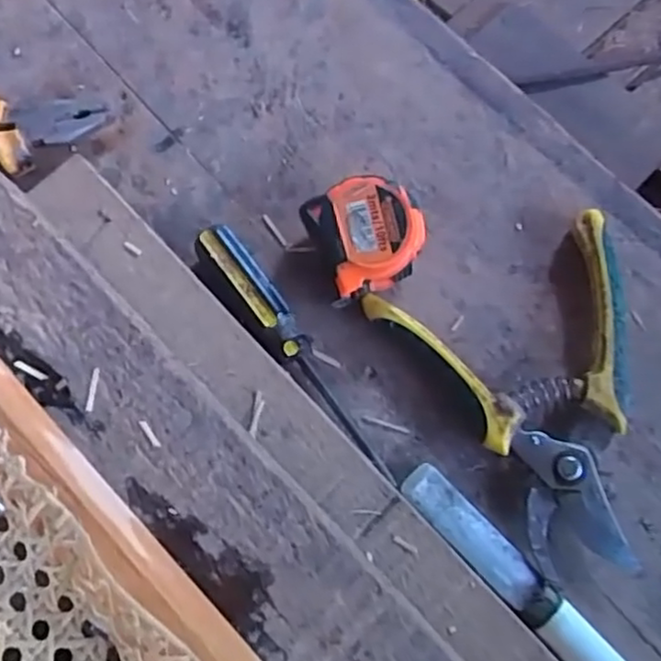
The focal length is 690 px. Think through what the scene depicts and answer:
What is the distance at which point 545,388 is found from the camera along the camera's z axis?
14.72 inches

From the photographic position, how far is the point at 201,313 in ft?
1.197

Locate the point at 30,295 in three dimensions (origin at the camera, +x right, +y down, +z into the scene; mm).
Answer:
(-136, -16, 314)

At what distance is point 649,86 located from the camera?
4.122 feet

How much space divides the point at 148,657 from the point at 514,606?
0.607 feet

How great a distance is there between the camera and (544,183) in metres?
0.403

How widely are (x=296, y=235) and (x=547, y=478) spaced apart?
7.61 inches

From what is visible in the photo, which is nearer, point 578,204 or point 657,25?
point 578,204

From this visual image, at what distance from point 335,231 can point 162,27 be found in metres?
0.188

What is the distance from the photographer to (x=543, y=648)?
33.0 cm

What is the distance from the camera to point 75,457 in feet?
0.924

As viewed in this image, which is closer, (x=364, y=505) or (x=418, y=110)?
(x=364, y=505)

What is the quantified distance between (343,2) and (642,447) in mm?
320

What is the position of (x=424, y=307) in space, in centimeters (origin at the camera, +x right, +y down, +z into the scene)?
(5.4, -1.3, 39.5)

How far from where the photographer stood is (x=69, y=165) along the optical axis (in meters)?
0.391

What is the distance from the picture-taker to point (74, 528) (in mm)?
248

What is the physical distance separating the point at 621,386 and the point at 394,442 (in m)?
0.122

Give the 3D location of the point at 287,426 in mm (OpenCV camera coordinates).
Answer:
(-22, 48, 349)

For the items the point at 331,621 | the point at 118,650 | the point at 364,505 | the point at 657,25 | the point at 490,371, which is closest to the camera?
the point at 118,650

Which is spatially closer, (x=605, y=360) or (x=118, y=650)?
(x=118, y=650)

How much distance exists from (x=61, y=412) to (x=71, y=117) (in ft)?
0.655

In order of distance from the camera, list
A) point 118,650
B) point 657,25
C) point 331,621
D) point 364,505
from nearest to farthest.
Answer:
point 118,650 → point 331,621 → point 364,505 → point 657,25

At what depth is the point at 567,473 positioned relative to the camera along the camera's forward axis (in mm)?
359
